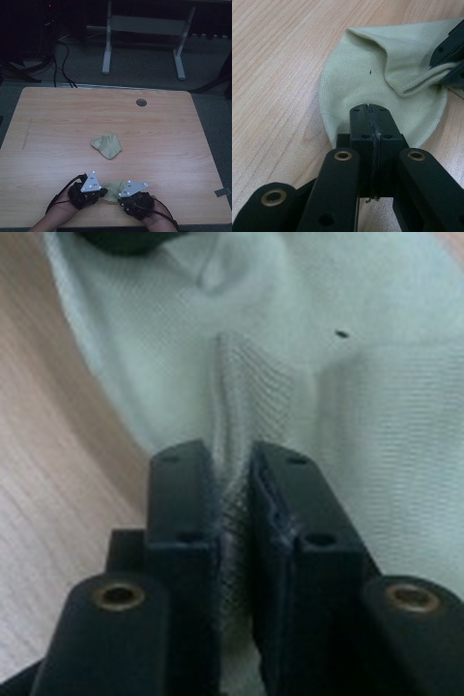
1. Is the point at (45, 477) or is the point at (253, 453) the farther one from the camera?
the point at (45, 477)
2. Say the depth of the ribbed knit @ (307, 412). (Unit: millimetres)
approx. 102 millimetres
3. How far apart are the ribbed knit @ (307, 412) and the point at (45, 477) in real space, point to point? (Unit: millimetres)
approx. 49 millimetres
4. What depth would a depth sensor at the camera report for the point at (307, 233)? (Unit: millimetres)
approx. 114 millimetres
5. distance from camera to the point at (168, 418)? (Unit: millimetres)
approx. 101 millimetres
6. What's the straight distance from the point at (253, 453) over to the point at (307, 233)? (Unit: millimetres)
approx. 44 millimetres
